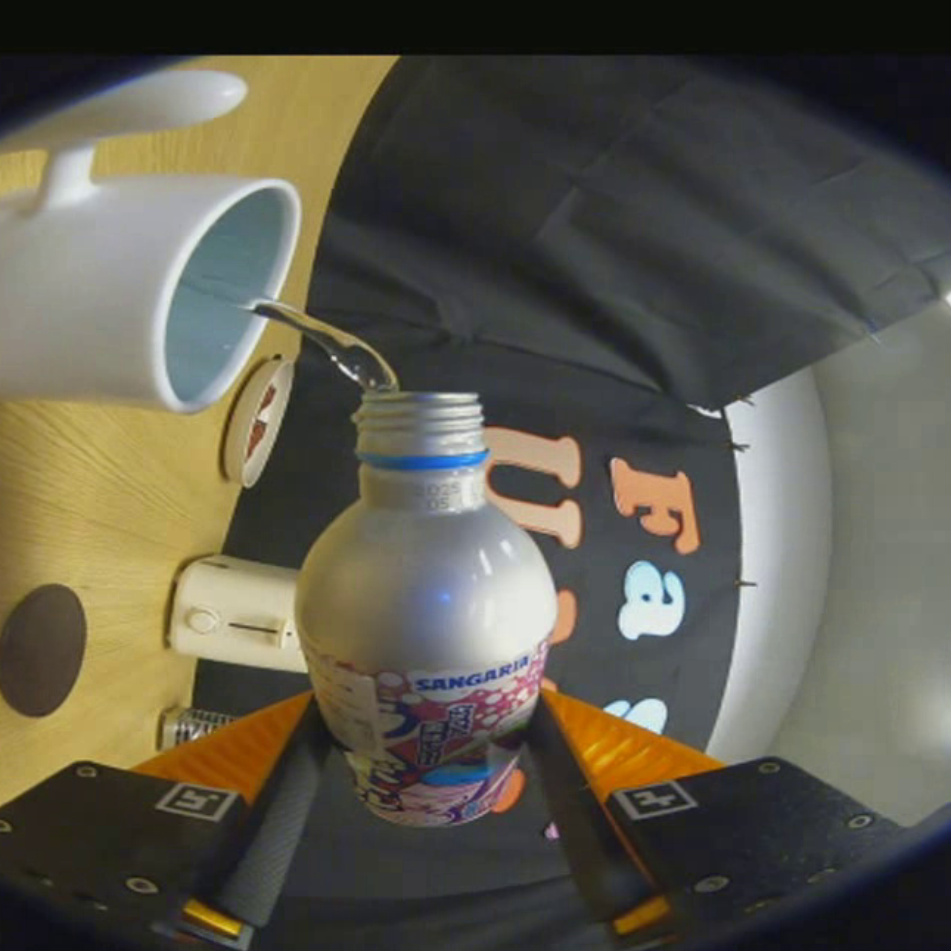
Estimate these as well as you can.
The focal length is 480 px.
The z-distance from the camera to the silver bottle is 10 centimeters.
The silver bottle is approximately 6 centimeters in width.
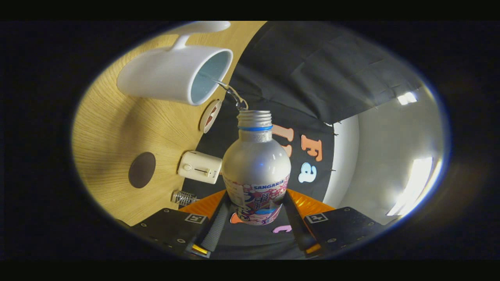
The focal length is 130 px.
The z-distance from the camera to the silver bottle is 10 centimeters.
